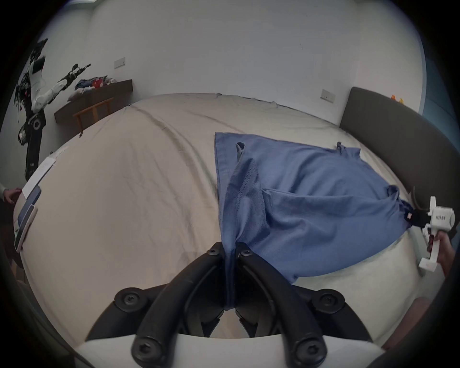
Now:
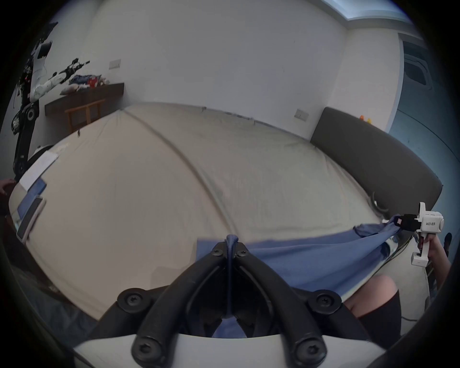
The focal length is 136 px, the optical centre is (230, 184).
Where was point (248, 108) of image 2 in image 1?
[268, 91]
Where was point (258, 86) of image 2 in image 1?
[276, 66]
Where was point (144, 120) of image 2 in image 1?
[148, 111]
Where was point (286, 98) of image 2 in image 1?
[309, 78]
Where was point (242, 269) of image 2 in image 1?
on the gripper
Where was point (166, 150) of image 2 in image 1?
[161, 140]
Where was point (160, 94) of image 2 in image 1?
[170, 85]
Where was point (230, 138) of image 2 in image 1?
[247, 121]
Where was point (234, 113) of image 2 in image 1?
[253, 98]
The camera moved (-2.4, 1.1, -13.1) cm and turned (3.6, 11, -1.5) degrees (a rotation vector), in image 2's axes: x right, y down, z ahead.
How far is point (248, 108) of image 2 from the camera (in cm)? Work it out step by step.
Same point in image 1: (268, 91)
Lens distortion: too large to triangulate
Estimated depth ≈ 125.4 cm
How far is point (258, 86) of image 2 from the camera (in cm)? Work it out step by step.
Same point in image 1: (276, 66)
Lens distortion: too large to triangulate
Estimated depth ≈ 110.6 cm
